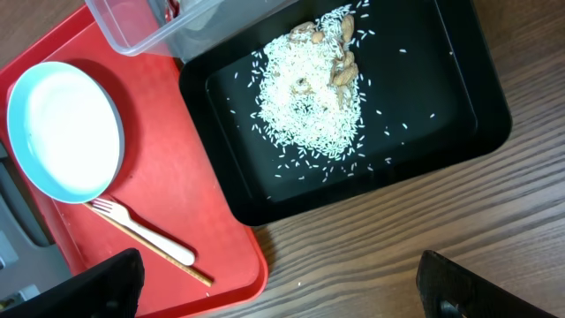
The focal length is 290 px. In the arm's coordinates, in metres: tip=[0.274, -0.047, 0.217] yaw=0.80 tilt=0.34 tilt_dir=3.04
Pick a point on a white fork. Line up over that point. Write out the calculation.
White fork: at (104, 207)
Where the gripper would land: (325, 158)
Error right in the picture ~ -0.300 m
Error up in the picture ~ -0.080 m
Picture right, in the arm's axes = (cos(yaw), sin(yaw)) = (cos(0.80), sin(0.80)) = (0.697, 0.717)
Picture up, in the arm's axes = (-sin(yaw), cos(yaw)) = (-0.717, 0.697)
Move = error right * picture right + error up * picture up = -0.300 * (0.697, 0.717) + (-0.080) * (-0.717, 0.697) = (-0.152, -0.271) m
Target = tip + move = (0.274, -0.047) + (-0.152, -0.271) = (0.122, -0.318) m
Length of the move = sqrt((-0.152)**2 + (-0.271)**2) = 0.311 m
Lined up before moving (within 0.02 m)? 0.311 >= 0.02, so no
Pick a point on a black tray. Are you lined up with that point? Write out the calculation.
Black tray: at (438, 80)
Where the gripper would land: (325, 158)
Error right in the picture ~ 0.105 m
Error up in the picture ~ 0.080 m
Picture right, in the arm's axes = (cos(yaw), sin(yaw)) = (cos(0.80), sin(0.80)) = (0.697, 0.717)
Picture up, in the arm's axes = (-sin(yaw), cos(yaw)) = (-0.717, 0.697)
Move = error right * picture right + error up * picture up = 0.105 * (0.697, 0.717) + 0.080 * (-0.717, 0.697) = (0.016, 0.131) m
Target = tip + move = (0.274, -0.047) + (0.016, 0.131) = (0.290, 0.084) m
Length of the move = sqrt(0.016**2 + 0.131**2) = 0.132 m
Lined up (within 0.02 m)? 0.132 >= 0.02, so no
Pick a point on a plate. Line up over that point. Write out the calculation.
Plate: at (65, 129)
Where the gripper would land: (325, 158)
Error right in the picture ~ -0.350 m
Error up in the picture ~ 0.026 m
Picture right, in the arm's axes = (cos(yaw), sin(yaw)) = (cos(0.80), sin(0.80)) = (0.697, 0.717)
Picture up, in the arm's axes = (-sin(yaw), cos(yaw)) = (-0.717, 0.697)
Move = error right * picture right + error up * picture up = -0.350 * (0.697, 0.717) + 0.026 * (-0.717, 0.697) = (-0.263, -0.233) m
Target = tip + move = (0.274, -0.047) + (-0.263, -0.233) = (0.011, -0.280) m
Length of the move = sqrt((-0.263)**2 + (-0.233)**2) = 0.351 m
Lined up before moving (within 0.02 m)? 0.351 >= 0.02, so no
